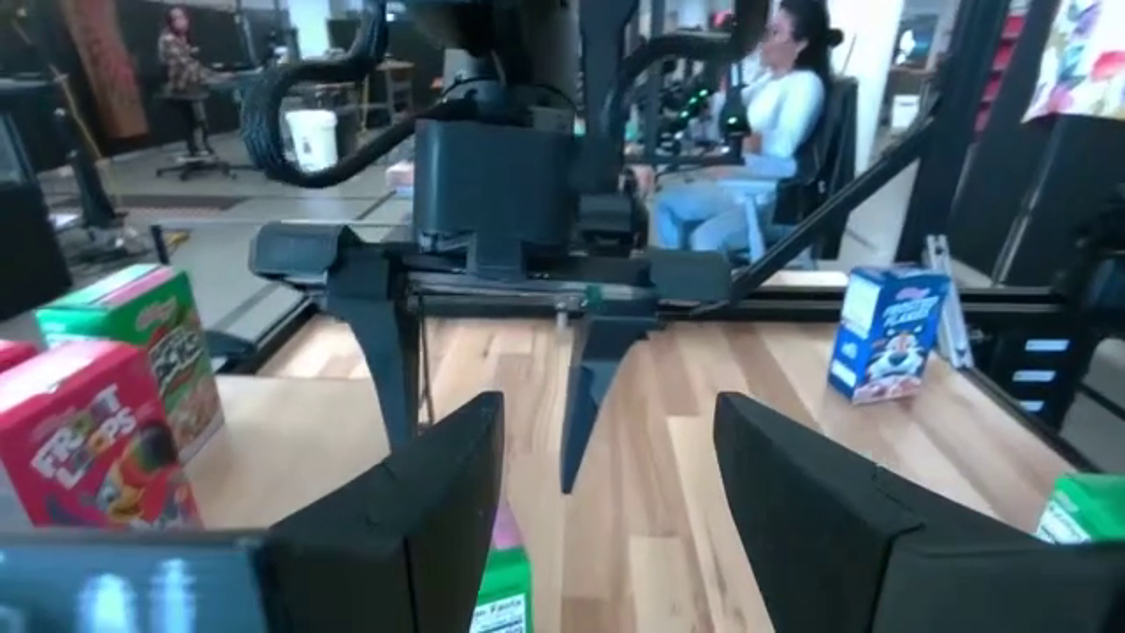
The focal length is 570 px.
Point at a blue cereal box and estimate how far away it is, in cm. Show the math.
Position in the image: (897, 296)
Edges: (871, 402), (902, 268)
Span in the image = √((902 - 871)² + (402 - 268)²) = 138 px
Real span ≈ 12.9 cm
Depth = focal length · real span / span in the image = 570 · 12.9 / 138 = 53.3 cm
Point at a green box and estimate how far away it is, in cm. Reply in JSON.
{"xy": [134, 308], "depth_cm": 33.1}
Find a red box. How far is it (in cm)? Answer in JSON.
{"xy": [92, 473], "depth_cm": 25.2}
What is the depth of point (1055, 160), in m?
2.686
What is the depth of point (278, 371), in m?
0.582
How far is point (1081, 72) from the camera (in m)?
2.567
